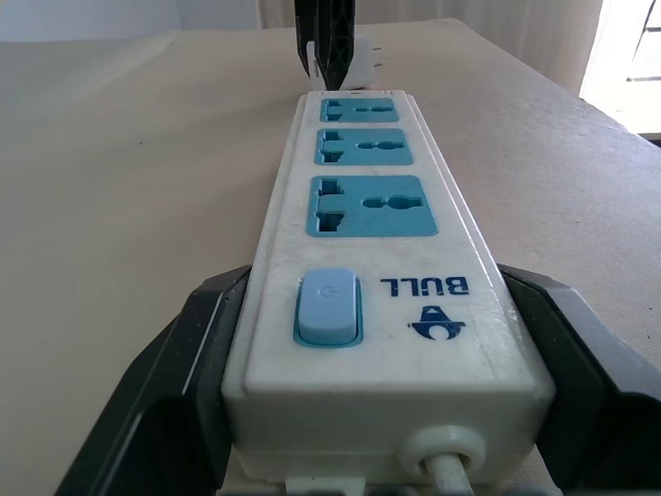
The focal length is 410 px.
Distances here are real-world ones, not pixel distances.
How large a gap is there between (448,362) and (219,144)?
0.220 meters

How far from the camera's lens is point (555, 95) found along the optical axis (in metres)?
0.289

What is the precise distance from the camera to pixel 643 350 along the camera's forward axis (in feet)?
0.364

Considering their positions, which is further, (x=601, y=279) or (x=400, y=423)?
(x=601, y=279)

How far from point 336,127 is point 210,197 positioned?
0.072 metres

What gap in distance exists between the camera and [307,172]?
5.41 inches

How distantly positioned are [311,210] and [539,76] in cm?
30.4

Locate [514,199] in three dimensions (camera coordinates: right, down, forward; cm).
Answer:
(8.3, -2.2, 18.1)

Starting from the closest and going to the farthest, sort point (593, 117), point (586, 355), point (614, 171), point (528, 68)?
point (586, 355), point (614, 171), point (593, 117), point (528, 68)

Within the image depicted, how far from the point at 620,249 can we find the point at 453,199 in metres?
0.077

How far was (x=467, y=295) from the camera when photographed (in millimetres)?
83

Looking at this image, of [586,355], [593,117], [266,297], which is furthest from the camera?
[593,117]

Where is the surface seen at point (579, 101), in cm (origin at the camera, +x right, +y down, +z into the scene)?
(17.2, -10.2, 27.6)

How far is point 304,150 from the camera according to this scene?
153 mm

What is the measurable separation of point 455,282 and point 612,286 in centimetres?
8.2

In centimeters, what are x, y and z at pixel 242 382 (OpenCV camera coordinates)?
(-1.5, 2.3, 6.9)

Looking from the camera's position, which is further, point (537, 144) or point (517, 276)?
point (537, 144)

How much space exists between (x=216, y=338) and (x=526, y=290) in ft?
0.199

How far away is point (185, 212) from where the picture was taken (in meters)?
0.189

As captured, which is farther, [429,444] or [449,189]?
[449,189]

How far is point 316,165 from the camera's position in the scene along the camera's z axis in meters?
0.141

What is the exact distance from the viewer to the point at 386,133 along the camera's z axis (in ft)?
0.534

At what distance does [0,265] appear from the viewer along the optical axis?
0.163 meters
